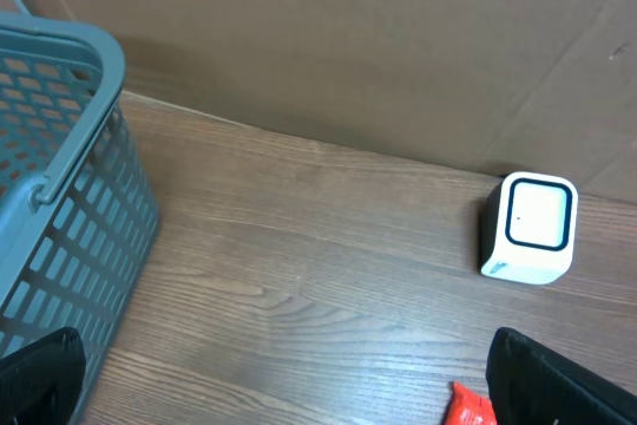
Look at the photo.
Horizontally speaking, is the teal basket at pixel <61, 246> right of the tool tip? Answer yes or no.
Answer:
No
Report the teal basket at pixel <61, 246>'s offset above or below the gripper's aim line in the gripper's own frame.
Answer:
3.7 in down
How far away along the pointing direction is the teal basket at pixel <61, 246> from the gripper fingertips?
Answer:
Approximately 8.0 in
